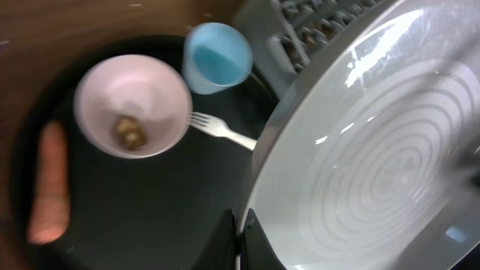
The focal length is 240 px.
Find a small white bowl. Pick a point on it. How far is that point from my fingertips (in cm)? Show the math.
Where the fingertips would meet: pixel (237, 221), depth ≈ 9.5 cm
Small white bowl: pixel (133, 106), depth ≈ 31.7 cm
Ahead = object depth - fingertip depth = 31.7 - 9.5 = 22.2 cm
Right of the fingertips ≈ -13.9 cm
Down from the fingertips ≈ -7.2 cm
Total distance = √(ahead² + right² + down²) = √(22.2² + (-13.9)² + (-7.2)²) = 27.2 cm
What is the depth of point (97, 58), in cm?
30.2
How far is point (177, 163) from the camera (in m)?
0.337
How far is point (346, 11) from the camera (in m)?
0.438
